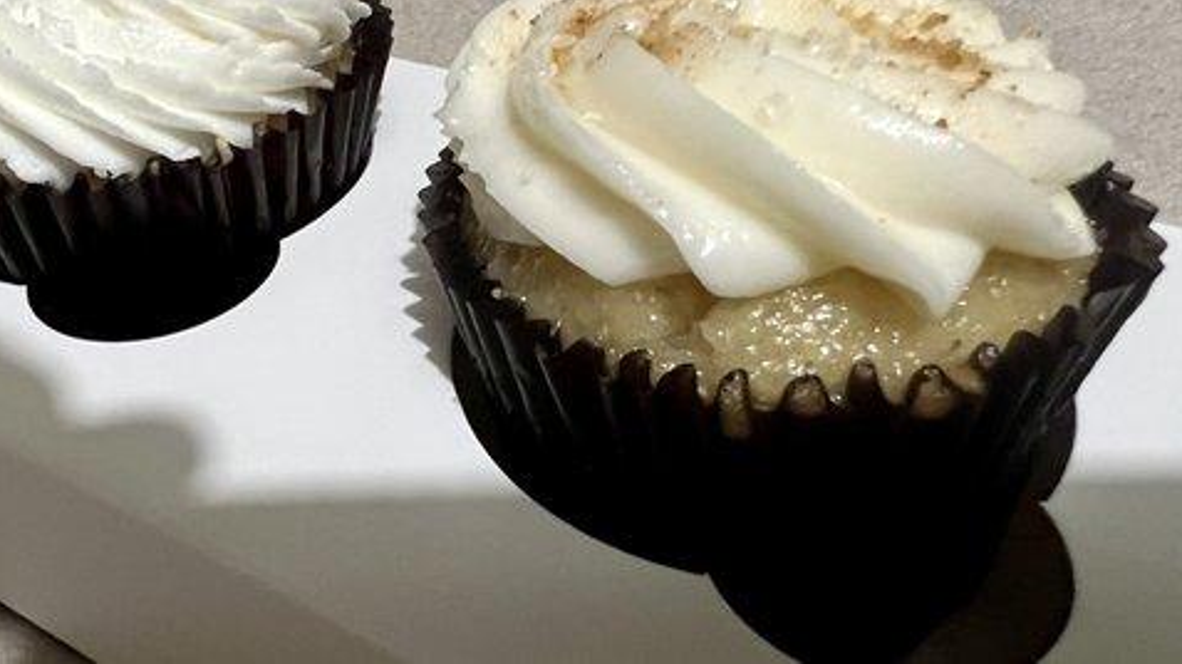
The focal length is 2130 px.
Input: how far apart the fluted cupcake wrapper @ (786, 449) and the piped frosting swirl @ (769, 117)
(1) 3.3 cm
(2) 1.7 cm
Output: 1
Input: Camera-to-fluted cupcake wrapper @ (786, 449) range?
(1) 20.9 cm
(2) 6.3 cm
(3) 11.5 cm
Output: 1
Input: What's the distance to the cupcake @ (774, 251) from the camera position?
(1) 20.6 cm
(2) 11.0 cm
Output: 1
